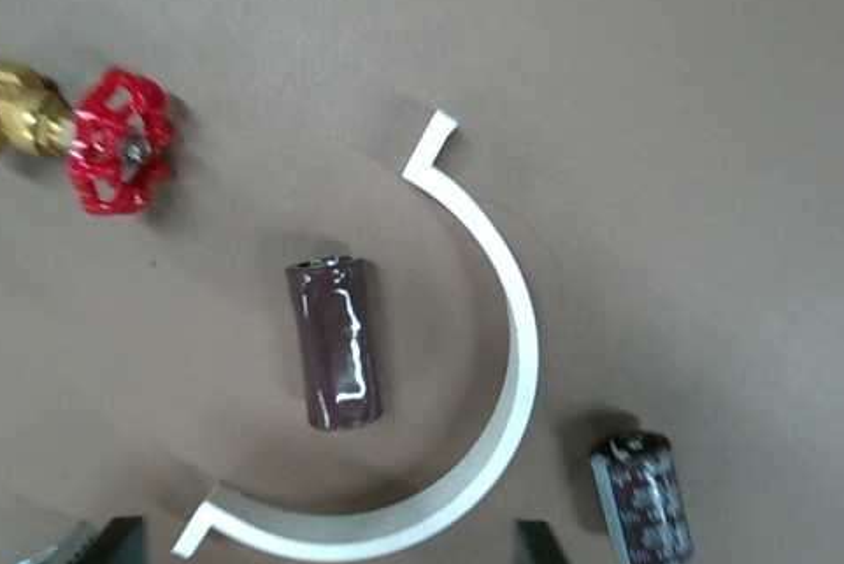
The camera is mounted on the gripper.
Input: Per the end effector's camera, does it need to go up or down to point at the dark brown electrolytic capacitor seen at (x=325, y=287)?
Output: For the jaws to point directly at the dark brown electrolytic capacitor seen at (x=325, y=287), the camera frame direction is up.
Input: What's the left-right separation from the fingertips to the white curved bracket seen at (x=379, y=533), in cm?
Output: The left/right displacement of the white curved bracket seen at (x=379, y=533) relative to the tool tip is 1.3 centimeters to the right.
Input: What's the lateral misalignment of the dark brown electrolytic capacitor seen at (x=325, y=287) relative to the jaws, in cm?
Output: Centering the tool tip on the dark brown electrolytic capacitor seen at (x=325, y=287) calls for a sideways translation of 0.7 centimeters to the left.
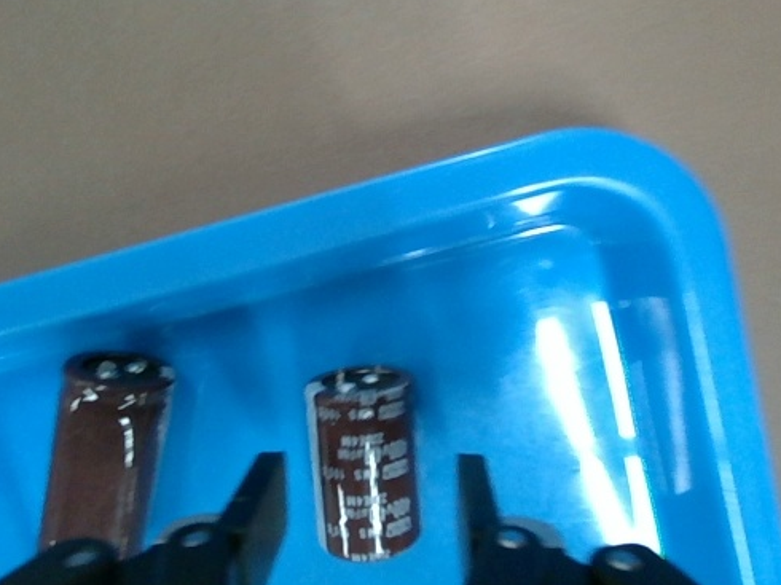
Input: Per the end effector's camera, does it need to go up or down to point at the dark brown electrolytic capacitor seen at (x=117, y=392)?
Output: For the jaws to point directly at the dark brown electrolytic capacitor seen at (x=117, y=392), the camera frame direction is up.
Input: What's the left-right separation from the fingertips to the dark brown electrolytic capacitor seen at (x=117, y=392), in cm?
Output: The left/right displacement of the dark brown electrolytic capacitor seen at (x=117, y=392) relative to the tool tip is 6.7 centimeters to the left.
